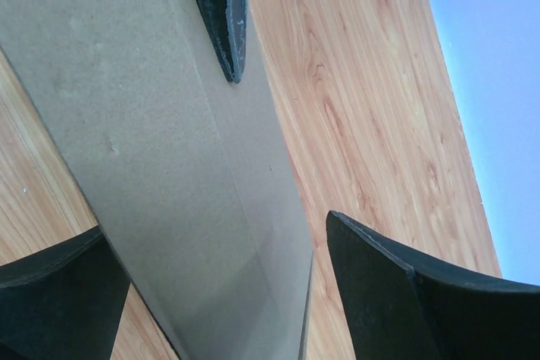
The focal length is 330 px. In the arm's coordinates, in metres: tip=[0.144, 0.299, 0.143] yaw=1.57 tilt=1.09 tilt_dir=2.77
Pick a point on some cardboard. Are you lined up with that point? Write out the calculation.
Cardboard: pixel (166, 133)
Spot straight below the gripper: (136, 217)
Error right in the image ≈ -0.049 m (measured in the arm's xy plane; from this camera angle, the point appears right of the landing spot)
Error up in the image ≈ 0.023 m
Image right, in the arm's axes = (cos(yaw), sin(yaw)) = (cos(1.57), sin(1.57)) = (0.001, 1.000)
Image up, in the arm's axes = (-sin(yaw), cos(yaw)) = (-1.000, 0.001)
Move = error right × image right + error up × image up = -0.049 × (0.001, 1.000) + 0.023 × (-1.000, 0.001) = (-0.023, -0.049) m
Goal = tip + move = (0.144, 0.299) + (-0.023, -0.049) = (0.121, 0.250) m
Length of the move = √((-0.023)² + (-0.049)²) = 0.054 m
Lined up (within 0.02 m)? 0.054 ≥ 0.02, so no
